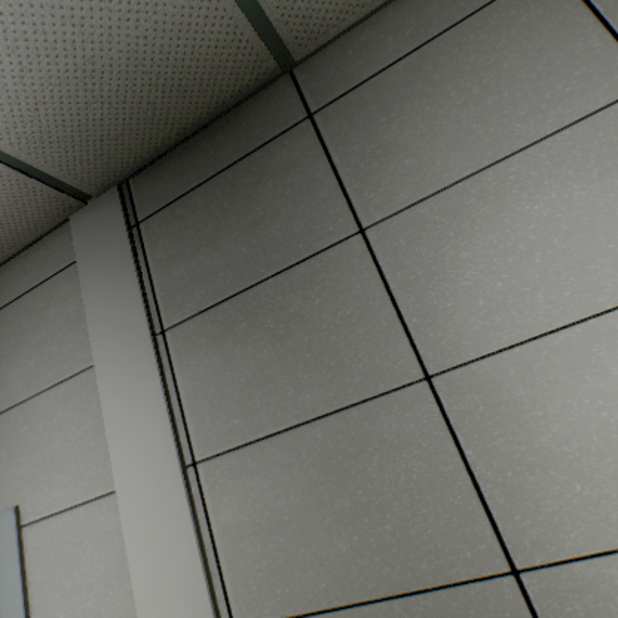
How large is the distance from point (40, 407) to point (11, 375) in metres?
0.26

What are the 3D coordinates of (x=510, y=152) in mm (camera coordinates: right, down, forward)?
(557, -446, 1402)

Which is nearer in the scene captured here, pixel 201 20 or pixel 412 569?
pixel 412 569

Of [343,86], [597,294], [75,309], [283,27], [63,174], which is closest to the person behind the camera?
[597,294]

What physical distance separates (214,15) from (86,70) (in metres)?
0.44

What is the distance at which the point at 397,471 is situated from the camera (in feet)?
4.46

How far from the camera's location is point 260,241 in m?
1.65

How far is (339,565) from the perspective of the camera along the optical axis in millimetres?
1370

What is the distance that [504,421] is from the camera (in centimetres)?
129

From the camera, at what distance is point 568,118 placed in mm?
1364

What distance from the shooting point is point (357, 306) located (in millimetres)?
1482

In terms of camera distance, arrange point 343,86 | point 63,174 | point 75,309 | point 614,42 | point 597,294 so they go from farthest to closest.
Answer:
point 75,309 → point 63,174 → point 343,86 → point 614,42 → point 597,294

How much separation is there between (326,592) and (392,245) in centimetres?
101

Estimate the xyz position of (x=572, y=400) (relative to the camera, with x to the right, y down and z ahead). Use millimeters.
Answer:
(627, 217, 1248)

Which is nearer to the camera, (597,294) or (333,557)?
(597,294)

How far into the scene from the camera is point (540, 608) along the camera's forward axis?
1.20 meters

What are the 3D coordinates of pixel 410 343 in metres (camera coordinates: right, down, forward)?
(0.28, 0.10, 1.41)

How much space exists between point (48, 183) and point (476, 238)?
1.59m

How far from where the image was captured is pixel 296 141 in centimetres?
167

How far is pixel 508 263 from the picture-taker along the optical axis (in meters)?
1.35

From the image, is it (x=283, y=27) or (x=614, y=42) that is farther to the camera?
(x=283, y=27)

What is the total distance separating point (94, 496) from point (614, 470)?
5.30 ft

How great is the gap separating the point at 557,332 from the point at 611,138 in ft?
1.72
